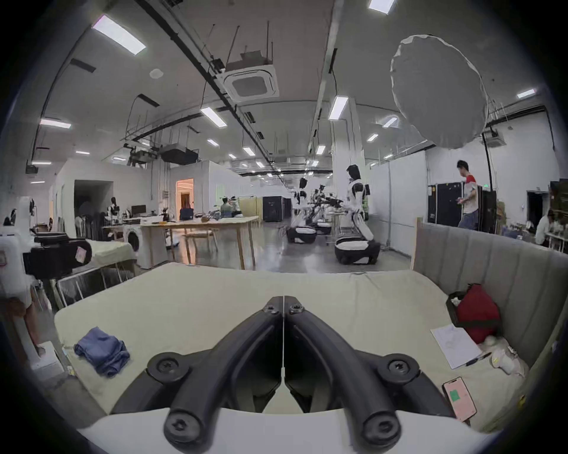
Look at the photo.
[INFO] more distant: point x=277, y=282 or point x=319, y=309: point x=277, y=282
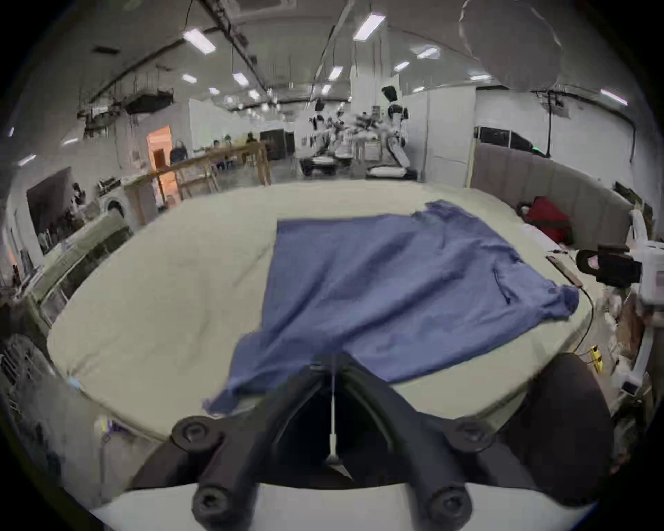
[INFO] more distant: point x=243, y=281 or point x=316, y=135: point x=316, y=135
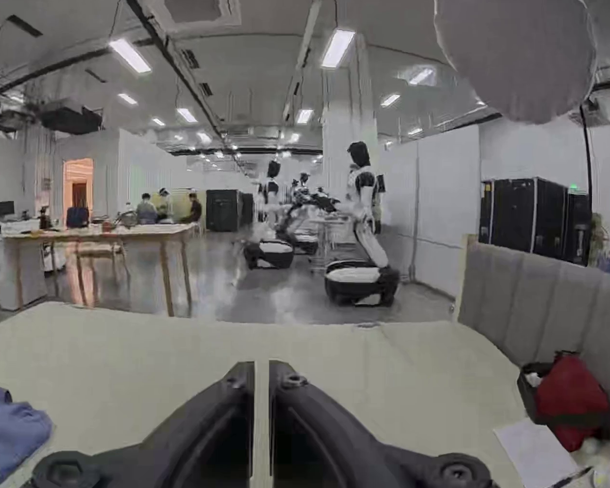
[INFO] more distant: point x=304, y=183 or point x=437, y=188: point x=304, y=183
